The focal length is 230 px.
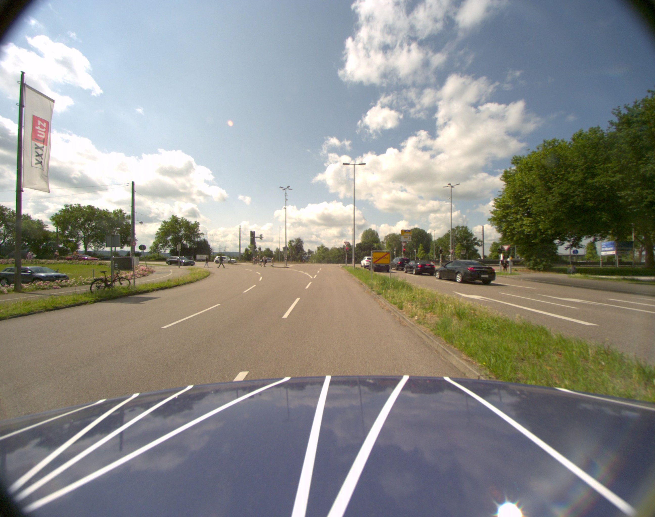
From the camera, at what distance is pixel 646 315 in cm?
670

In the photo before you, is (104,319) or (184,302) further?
(184,302)

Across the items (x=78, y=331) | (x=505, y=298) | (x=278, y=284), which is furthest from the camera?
(x=278, y=284)

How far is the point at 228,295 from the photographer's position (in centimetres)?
1123

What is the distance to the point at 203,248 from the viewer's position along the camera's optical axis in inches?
2908

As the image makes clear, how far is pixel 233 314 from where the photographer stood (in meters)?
7.39

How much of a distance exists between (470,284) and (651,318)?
7.83m

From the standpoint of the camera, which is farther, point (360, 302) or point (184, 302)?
point (184, 302)

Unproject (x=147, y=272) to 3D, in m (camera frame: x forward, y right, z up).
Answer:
(22.97, -18.05, -1.10)

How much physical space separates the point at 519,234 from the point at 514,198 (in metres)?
4.93

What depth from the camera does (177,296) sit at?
37.5ft

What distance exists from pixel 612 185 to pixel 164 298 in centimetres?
2357

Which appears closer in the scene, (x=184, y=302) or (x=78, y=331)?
(x=78, y=331)

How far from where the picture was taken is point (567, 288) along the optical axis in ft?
43.3

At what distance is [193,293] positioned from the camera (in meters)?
12.1

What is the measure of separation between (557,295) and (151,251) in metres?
90.3

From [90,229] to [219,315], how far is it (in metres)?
102

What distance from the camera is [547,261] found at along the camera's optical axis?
29805 mm

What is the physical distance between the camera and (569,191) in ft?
44.8

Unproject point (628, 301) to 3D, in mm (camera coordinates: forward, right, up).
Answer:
(9235, 12012, -1638)

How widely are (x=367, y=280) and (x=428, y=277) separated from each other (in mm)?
8559

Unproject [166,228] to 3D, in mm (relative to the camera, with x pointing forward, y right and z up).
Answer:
(68830, -48571, 9850)

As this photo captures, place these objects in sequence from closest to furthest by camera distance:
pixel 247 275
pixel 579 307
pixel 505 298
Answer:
pixel 579 307 → pixel 505 298 → pixel 247 275
